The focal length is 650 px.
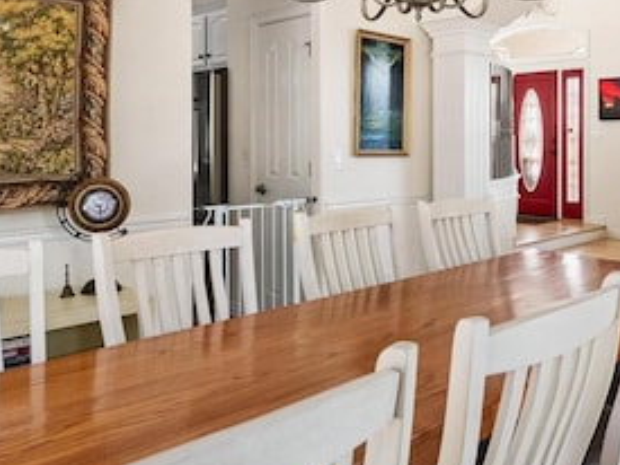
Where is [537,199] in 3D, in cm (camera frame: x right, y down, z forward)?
(304, -43, 826)

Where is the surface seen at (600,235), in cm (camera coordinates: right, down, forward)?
(340, 5, 716)

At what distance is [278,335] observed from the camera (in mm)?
1733

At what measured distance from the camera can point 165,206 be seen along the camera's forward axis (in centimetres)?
330

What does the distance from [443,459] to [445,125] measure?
3.43 meters

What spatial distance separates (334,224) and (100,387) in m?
1.06

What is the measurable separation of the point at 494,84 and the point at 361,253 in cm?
375

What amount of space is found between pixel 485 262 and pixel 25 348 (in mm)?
1623

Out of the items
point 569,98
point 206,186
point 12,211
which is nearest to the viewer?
point 12,211

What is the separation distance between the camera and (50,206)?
2968 millimetres

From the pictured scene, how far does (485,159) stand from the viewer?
4.18 meters

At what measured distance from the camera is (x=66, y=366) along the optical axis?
1568 millimetres

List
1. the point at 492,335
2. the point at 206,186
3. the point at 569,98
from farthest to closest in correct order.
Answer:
1. the point at 569,98
2. the point at 206,186
3. the point at 492,335

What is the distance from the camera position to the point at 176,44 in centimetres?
321

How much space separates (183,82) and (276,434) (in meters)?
2.83

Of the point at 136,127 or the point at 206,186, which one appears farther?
the point at 206,186

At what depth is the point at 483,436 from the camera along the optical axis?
162cm

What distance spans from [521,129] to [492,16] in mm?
4715

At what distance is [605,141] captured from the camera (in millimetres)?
7191

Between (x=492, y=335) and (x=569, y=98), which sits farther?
(x=569, y=98)

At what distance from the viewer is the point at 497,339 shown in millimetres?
874

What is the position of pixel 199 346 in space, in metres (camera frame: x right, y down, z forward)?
(-0.25, 0.26, 1.67)

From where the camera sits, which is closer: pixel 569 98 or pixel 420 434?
pixel 420 434
